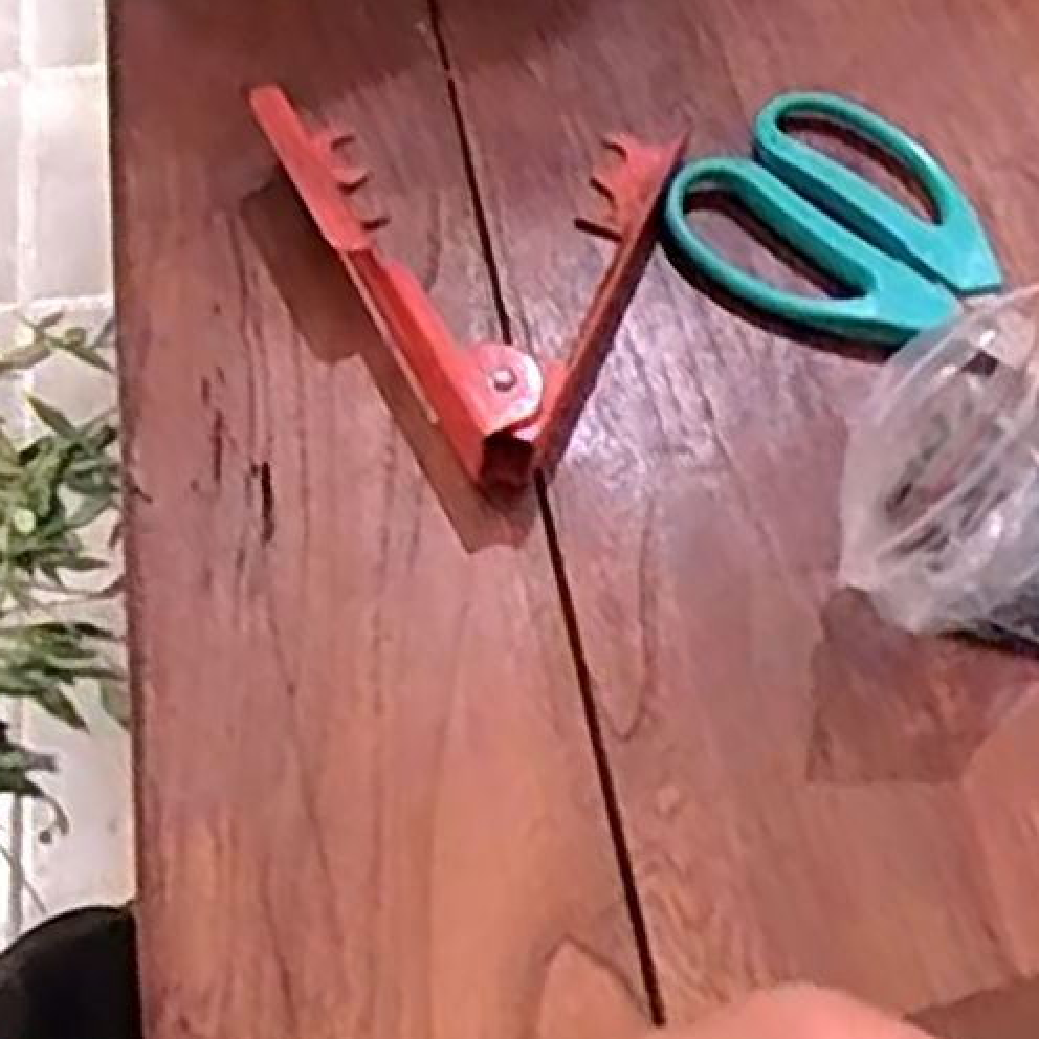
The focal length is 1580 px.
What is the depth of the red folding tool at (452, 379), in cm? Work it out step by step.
Edges: (268, 144), (686, 144)
True span across the line of sight ≈ 12.0 cm
Apparent span = 686 - 268 = 418 px
Depth = focal length * true span / apparent span = 1580 * 12.0 / 418 = 45.4 cm
